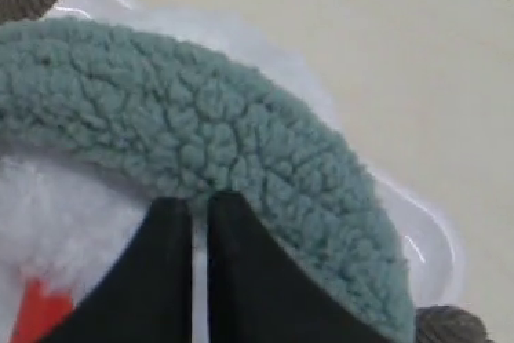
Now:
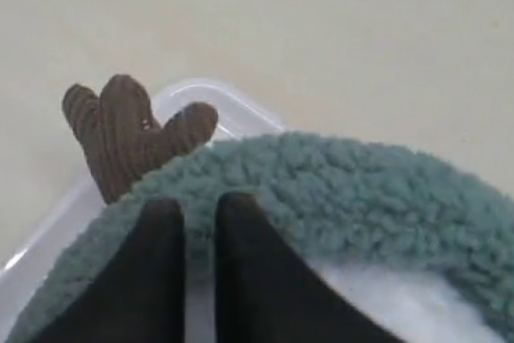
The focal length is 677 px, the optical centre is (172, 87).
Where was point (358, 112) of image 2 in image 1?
[220, 8]
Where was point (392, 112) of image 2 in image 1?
[250, 8]
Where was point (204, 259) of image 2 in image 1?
moved
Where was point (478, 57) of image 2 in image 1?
out of view
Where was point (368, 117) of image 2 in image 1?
[229, 13]
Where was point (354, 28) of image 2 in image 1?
out of view
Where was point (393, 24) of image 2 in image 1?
out of view
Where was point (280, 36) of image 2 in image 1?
out of view
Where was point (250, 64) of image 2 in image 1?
out of view
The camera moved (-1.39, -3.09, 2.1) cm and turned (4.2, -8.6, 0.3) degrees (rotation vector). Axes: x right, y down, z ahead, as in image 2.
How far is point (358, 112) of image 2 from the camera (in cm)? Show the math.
Match in image 1: (220, 8)
Lens distortion: small
Without the rotation = (220, 8) rotated by (-4.2, 8.6, -0.3) degrees = (323, 56)
Shift in y = 56 − 112 = -56 px
Pixels from centre = 56 − 87 = -31 px
Depth = (focal length × move down − pixels from centre × move ahead) ÷ shift = (677 × (-3.09) − (-31) × 2.1) ÷ (-56) = (-2091.93 − (-65.1)) ÷ (-56) = -2026.83 ÷ (-56) = 36.2 cm
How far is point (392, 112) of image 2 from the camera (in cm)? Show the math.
Match in image 1: (250, 8)
Lens distortion: small
Without the rotation = (250, 8) rotated by (-4.2, 8.6, -0.3) degrees = (355, 56)
Shift in y = 56 − 112 = -56 px
Pixels from centre = 56 − 87 = -31 px
Depth = (focal length × move down − pixels from centre × move ahead) ÷ shift = (677 × (-3.09) − (-31) × 2.1) ÷ (-56) = (-2091.93 − (-65.1)) ÷ (-56) = -2026.83 ÷ (-56) = 36.2 cm
